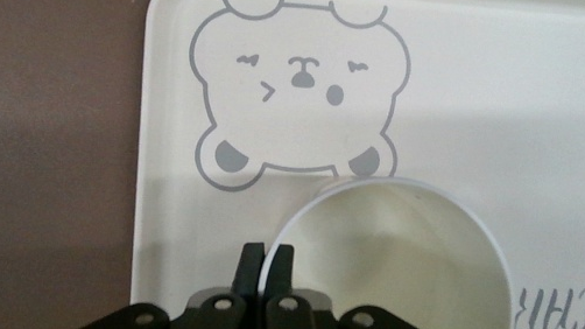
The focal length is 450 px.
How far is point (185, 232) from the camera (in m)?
0.20
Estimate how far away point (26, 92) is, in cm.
19.6
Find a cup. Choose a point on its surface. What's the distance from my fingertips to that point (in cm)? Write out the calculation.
Where the fingertips would meet: at (266, 286), depth ≈ 16.4 cm
Cup: at (395, 286), depth ≈ 20.4 cm
Ahead = object depth - fingertip depth = 20.4 - 16.4 = 4.0 cm
Right of the fingertips ≈ 5.6 cm
Down from the fingertips ≈ 1.5 cm
Total distance = √(ahead² + right² + down²) = √(4.0² + 5.6² + 1.5²) = 7.0 cm
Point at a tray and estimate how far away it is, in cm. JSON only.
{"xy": [176, 181], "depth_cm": 20.0}
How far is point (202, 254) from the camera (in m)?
0.20
